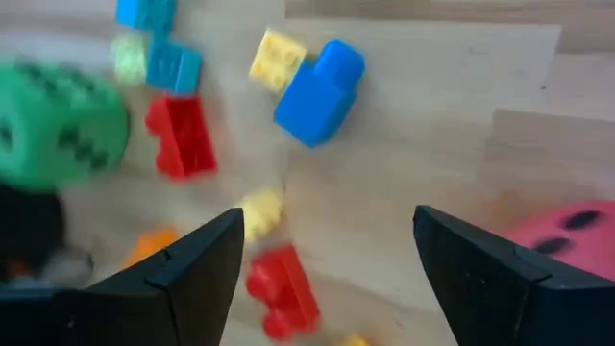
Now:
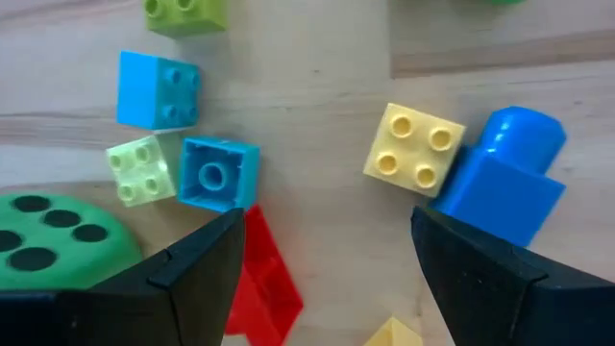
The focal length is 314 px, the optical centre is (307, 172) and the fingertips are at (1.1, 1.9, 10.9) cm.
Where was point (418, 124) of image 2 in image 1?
[278, 45]
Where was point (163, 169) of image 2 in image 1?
[141, 60]
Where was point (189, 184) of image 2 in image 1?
[152, 73]
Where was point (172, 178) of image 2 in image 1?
[145, 67]
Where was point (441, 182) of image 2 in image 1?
[286, 86]
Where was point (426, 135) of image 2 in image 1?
[281, 53]
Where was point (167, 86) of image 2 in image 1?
[144, 3]
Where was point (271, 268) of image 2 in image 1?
[196, 138]
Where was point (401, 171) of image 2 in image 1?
[266, 76]
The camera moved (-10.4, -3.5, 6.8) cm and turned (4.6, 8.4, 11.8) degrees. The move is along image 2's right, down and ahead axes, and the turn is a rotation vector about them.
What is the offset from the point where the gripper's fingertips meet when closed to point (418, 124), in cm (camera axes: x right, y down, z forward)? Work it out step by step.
Same point in image 1: (278, 45)
Lens distortion: small
Corrected for the turn = (278, 45) rotated by (-4.6, -8.4, -11.8) degrees = (209, 83)
Shift in x = 209 - 418 = -209 px
Pixels from centre = 209 - 307 = -98 px
Depth = (focal length * move right - pixels from centre * move ahead) / shift = (314 * (-10.4) - (-98) * 6.8) / (-209) = (-3265.6 - (-666.4)) / (-209) = -2599.2 / (-209) = 12.4 cm
Right of the camera = (x - centre x) * depth / focal length = (418 - 307) * 12.4 / 314 = 4.4 cm
Down from the camera = (y - centre y) * depth / focal length = (124 - 172) * 12.4 / 314 = -1.9 cm
From the fingertips = (right, down, depth) - fingertips = (4.4, -1.9, 12.4) - (1.1, 1.9, 10.9) = (3.3, -3.8, 1.5) cm
Between the fingers? no
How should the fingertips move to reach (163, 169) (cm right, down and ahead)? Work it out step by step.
Same point in image 1: (141, 60)
Lens distortion: small
Corrected for the turn = (141, 60) rotated by (-4.6, -8.4, -11.8) degrees = (62, 122)
Shift in x = 62 - 163 = -101 px
Pixels from centre = 62 - 307 = -245 px
Depth = (focal length * move right - pixels from centre * move ahead) / shift = (314 * (-10.4) - (-245) * 6.8) / (-101) = (-3265.6 - (-1666)) / (-101) = -1599.6 / (-101) = 15.8 cm
Right of the camera = (x - centre x) * depth / focal length = (163 - 307) * 15.8 / 314 = -7.2 cm
Down from the camera = (y - centre y) * depth / focal length = (169 - 172) * 15.8 / 314 = -0.2 cm
From the fingertips = (right, down, depth) - fingertips = (-7.2, -0.2, 15.8) - (1.1, 1.9, 10.9) = (-8.3, -2.1, 4.9) cm
Between the fingers? no
